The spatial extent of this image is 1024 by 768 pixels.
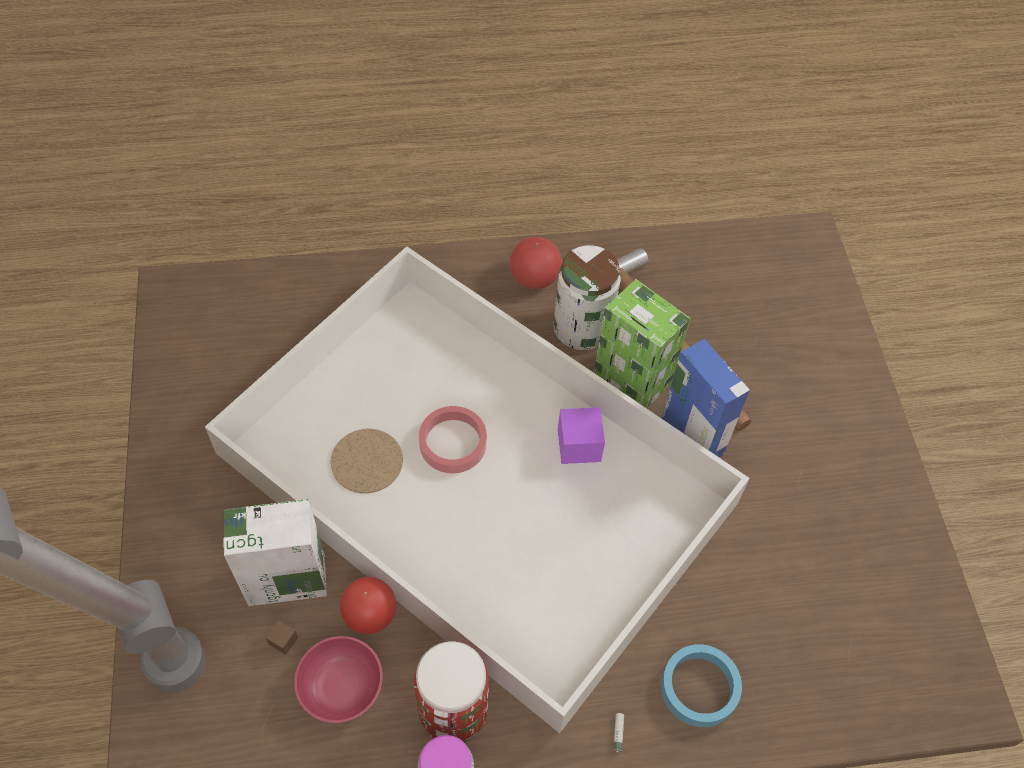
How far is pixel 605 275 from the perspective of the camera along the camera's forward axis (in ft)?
4.991

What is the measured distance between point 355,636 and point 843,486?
0.692 m

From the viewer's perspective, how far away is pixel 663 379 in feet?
5.103

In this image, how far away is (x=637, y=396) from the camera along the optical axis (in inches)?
61.61

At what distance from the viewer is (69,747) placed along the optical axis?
79.10 inches

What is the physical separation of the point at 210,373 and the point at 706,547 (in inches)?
29.25

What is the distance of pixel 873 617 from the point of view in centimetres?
142.6

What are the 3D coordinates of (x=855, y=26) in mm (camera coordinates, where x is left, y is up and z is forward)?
(-969, 1009, 3112)

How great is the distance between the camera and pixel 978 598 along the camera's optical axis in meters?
2.213

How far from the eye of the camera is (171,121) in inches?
111.87

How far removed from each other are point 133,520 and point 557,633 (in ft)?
1.908

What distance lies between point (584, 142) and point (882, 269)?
0.808 m

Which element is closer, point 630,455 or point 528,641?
point 528,641

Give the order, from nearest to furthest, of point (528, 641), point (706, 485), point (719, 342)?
point (528, 641)
point (706, 485)
point (719, 342)

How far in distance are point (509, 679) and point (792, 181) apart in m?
1.853

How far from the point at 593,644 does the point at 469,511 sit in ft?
0.797

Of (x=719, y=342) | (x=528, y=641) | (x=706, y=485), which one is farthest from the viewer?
(x=719, y=342)

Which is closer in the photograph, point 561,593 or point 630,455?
point 561,593

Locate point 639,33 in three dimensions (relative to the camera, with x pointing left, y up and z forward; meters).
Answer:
(-0.355, 0.976, 3.070)

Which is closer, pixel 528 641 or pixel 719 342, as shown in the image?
pixel 528 641

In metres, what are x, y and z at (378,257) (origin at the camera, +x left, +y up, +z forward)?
(0.207, 0.197, 1.714)

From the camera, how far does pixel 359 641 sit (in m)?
1.357

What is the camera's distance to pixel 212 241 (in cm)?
263.8
